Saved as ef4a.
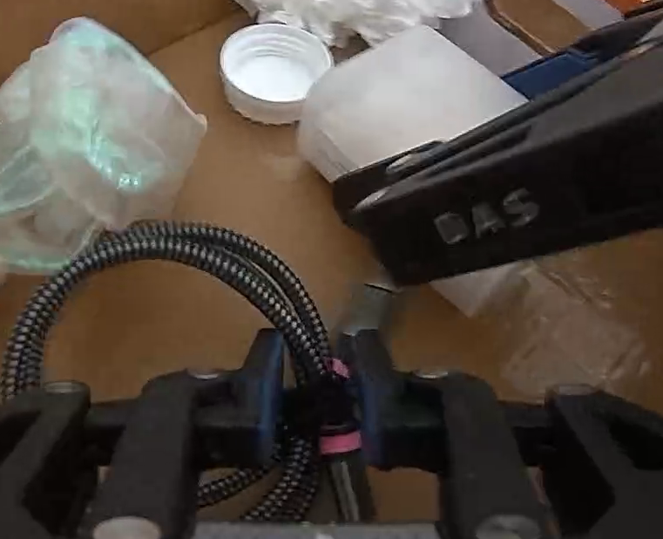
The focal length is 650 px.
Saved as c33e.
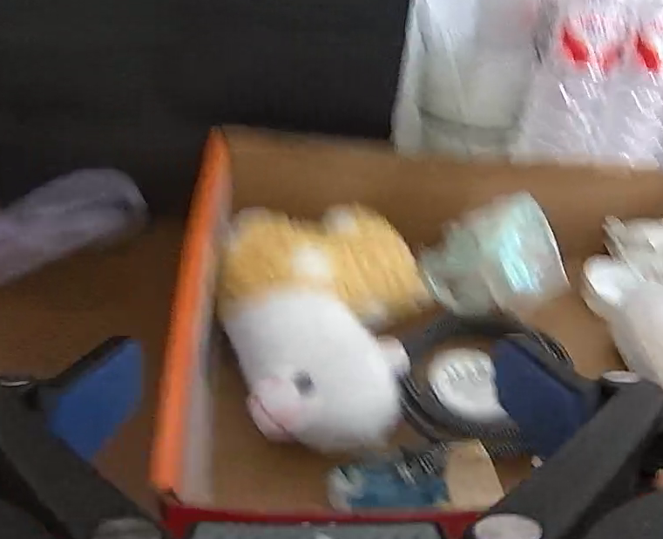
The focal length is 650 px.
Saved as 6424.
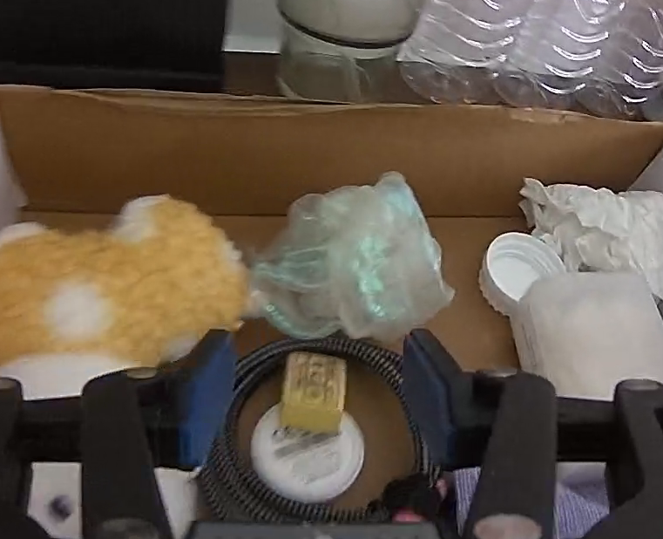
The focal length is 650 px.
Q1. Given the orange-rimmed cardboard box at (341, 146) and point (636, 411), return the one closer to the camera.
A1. point (636, 411)

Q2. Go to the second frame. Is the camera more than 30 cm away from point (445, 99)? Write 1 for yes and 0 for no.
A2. 1

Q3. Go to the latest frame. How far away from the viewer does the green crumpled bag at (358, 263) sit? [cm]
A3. 22.8 cm

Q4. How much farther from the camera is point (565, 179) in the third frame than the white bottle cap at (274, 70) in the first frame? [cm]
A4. 8.5 cm

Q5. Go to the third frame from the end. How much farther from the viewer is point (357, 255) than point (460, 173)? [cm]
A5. 9.6 cm

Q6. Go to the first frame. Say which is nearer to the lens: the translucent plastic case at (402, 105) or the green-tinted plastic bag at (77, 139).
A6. the green-tinted plastic bag

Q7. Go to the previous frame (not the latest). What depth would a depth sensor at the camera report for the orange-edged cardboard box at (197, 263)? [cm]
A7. 25.8 cm

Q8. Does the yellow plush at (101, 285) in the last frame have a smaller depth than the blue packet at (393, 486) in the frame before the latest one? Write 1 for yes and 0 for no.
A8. 1

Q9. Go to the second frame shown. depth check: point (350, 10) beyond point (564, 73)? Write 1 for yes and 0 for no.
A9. 0

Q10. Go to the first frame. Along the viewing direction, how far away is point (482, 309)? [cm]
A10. 20.8 cm

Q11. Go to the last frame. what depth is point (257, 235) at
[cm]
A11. 29.0 cm

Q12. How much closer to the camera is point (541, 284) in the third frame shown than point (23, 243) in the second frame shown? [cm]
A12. 8.1 cm

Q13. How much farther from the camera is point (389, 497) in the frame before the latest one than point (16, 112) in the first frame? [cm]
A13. 8.1 cm

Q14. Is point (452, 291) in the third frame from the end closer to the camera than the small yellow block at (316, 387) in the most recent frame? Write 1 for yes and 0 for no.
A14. 1

